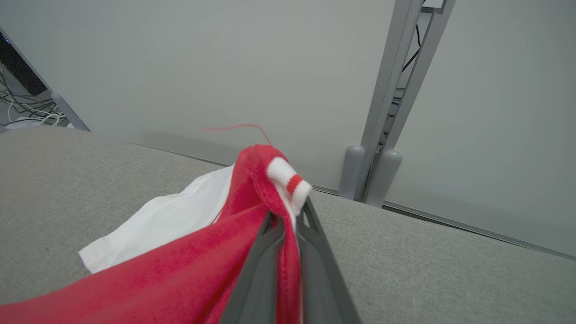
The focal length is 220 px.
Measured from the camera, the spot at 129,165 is 0.265 m away.
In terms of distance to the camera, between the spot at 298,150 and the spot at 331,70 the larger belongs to the spot at 298,150.
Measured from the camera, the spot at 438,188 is 0.457 m away.
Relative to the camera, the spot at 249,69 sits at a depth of 0.406 m.
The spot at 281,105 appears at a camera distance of 0.436 m.
